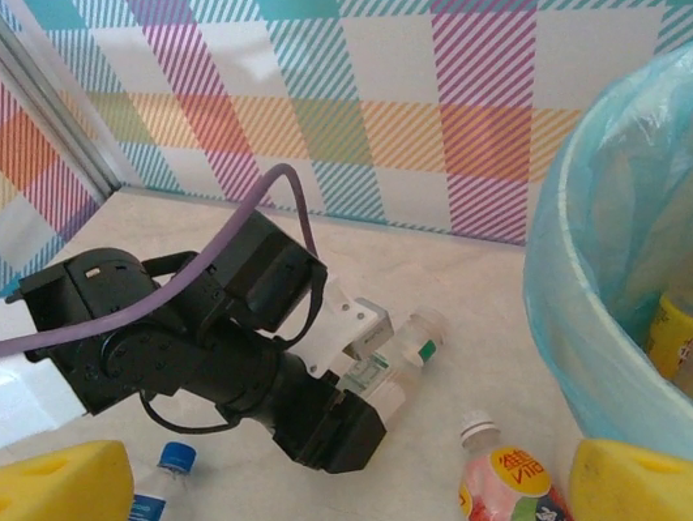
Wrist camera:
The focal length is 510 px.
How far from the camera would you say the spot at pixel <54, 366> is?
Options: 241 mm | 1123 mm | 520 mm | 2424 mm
241 mm
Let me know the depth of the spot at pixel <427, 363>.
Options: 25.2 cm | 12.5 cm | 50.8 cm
50.8 cm
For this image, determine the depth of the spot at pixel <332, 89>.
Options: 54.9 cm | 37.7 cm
54.9 cm
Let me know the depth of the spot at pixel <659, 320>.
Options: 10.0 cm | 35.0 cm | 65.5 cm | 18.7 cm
35.0 cm
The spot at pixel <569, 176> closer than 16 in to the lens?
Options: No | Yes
Yes
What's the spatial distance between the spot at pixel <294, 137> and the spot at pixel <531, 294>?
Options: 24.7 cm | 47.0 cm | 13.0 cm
47.0 cm
